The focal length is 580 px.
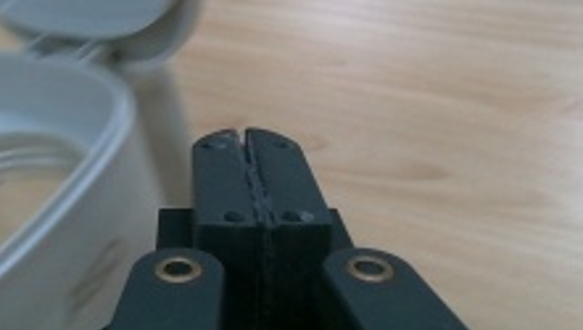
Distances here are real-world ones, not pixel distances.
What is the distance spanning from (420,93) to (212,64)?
109 mm

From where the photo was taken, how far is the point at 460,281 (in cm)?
19.8

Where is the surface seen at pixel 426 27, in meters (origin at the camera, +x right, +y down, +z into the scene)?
(0.071, -0.074, 0.322)

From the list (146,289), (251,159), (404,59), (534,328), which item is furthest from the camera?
(404,59)

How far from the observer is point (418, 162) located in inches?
9.54

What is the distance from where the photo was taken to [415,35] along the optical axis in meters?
0.316

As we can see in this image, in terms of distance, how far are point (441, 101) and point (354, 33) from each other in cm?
7.5

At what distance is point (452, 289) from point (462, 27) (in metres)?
0.170

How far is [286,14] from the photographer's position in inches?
13.71

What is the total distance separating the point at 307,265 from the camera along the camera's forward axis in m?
0.082

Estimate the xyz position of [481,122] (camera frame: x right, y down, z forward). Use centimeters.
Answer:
(7.9, -1.8, 25.9)

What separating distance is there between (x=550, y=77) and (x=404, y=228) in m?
0.116

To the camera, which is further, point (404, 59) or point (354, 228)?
point (404, 59)

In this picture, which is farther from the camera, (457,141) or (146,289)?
(457,141)

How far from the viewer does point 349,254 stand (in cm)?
7.8

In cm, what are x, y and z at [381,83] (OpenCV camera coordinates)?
(4.2, -3.9, 28.5)

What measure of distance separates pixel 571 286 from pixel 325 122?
115 mm

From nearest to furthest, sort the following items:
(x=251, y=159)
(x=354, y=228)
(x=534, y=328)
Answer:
(x=251, y=159)
(x=534, y=328)
(x=354, y=228)

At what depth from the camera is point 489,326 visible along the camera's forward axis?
0.610 ft

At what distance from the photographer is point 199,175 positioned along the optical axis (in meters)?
0.094

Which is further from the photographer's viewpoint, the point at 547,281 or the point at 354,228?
the point at 354,228

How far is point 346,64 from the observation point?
0.301 meters

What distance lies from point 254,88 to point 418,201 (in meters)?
0.106
